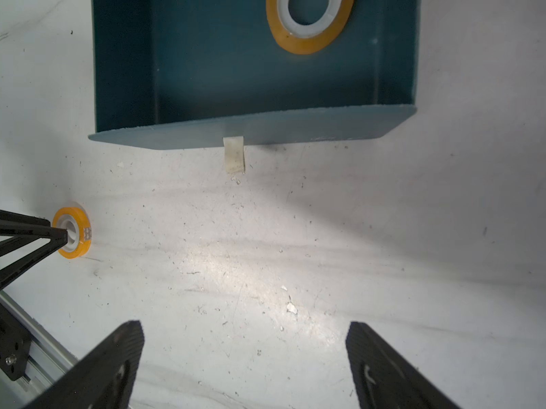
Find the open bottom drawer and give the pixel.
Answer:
(280, 127)

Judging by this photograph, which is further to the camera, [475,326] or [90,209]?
[90,209]

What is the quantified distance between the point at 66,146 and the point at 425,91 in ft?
1.099

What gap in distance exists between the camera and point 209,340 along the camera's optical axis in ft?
0.655

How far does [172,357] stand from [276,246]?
149 mm

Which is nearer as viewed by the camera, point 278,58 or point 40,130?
point 278,58

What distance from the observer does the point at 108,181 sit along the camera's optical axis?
219 mm

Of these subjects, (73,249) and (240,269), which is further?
(73,249)

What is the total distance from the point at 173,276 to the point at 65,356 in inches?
7.64

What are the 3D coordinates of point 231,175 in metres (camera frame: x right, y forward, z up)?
(-0.035, 0.187, 0.022)

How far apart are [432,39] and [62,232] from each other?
32.2 centimetres

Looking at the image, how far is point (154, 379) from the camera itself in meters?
0.217

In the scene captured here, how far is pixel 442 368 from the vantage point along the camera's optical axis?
6.32 inches

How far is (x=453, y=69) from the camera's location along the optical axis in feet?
0.496

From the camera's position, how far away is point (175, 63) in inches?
7.57

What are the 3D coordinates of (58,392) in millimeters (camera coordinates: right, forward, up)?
(-57, 54, -47)

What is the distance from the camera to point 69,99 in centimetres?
22.7

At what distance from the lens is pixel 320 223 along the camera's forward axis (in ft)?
0.567
